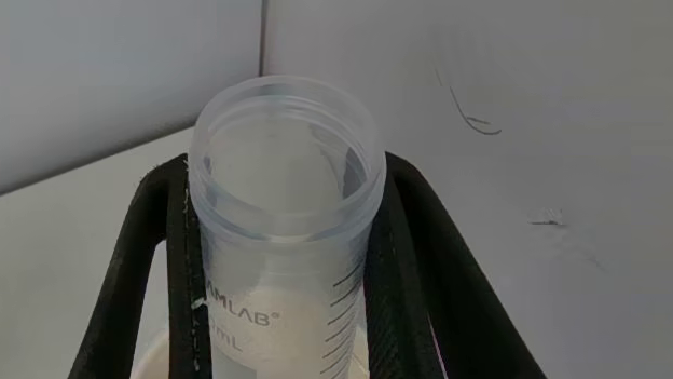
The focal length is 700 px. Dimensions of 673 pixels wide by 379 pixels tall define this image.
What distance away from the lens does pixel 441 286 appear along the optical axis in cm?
14.1

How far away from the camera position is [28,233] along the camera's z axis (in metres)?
0.303

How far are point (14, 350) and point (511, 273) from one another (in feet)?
0.641

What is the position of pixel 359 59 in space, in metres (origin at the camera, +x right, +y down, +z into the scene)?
(0.008, -0.051, 0.285)

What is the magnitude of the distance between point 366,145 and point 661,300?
0.093 m

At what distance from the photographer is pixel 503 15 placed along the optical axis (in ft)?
0.673

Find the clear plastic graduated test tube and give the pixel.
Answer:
(285, 286)

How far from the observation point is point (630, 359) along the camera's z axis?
0.214 metres

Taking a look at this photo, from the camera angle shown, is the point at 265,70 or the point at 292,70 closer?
the point at 292,70

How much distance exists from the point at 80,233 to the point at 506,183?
0.185 m

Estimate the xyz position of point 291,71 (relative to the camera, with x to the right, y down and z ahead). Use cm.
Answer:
(-2.3, -5.7, 34.6)

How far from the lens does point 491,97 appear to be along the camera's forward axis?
22.3 centimetres

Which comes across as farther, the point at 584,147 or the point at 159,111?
the point at 159,111

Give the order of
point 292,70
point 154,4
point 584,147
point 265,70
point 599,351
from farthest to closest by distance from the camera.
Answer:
point 265,70
point 292,70
point 154,4
point 599,351
point 584,147

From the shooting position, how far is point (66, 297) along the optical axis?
28.8 centimetres

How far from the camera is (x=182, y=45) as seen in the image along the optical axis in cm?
32.6

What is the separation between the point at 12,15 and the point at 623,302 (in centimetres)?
23.4

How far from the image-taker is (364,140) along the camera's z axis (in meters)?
0.158
